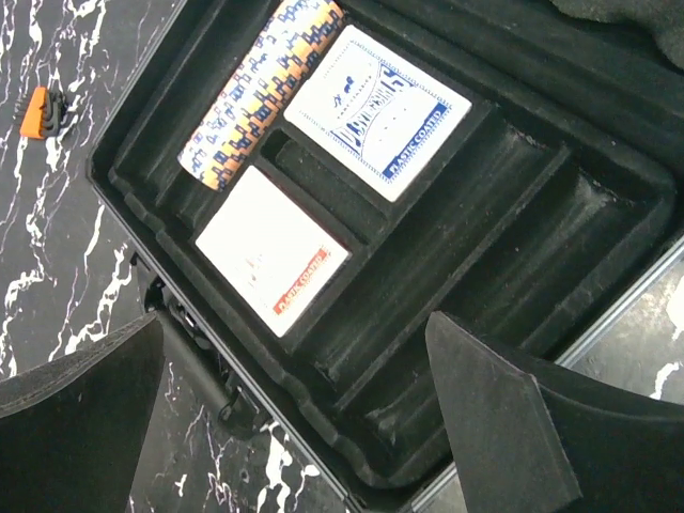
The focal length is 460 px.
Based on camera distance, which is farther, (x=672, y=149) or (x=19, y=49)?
(x=19, y=49)

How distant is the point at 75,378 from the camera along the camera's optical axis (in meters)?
0.086

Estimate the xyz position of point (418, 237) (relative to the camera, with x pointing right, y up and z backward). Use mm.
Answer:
(42, 10, -262)

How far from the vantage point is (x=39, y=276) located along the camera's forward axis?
41.2cm

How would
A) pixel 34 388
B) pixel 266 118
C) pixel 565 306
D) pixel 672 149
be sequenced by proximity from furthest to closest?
pixel 266 118 > pixel 565 306 > pixel 672 149 > pixel 34 388

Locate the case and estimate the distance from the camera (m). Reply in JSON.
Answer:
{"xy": [490, 214], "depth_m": 0.250}

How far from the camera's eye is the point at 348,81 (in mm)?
273

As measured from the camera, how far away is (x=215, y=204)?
30.5 centimetres

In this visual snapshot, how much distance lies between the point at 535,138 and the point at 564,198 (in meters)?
0.034

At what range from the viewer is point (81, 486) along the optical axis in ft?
0.286

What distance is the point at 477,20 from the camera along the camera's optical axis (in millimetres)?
222

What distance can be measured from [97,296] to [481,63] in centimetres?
33.8

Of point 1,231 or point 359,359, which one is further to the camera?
point 1,231

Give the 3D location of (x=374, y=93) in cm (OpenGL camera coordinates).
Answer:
(1.8, 9.2, -26.6)

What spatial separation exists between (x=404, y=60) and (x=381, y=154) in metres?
0.053

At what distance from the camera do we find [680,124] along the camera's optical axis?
0.183 m

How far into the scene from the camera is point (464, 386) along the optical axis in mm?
117

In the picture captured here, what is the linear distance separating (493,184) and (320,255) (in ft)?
0.332
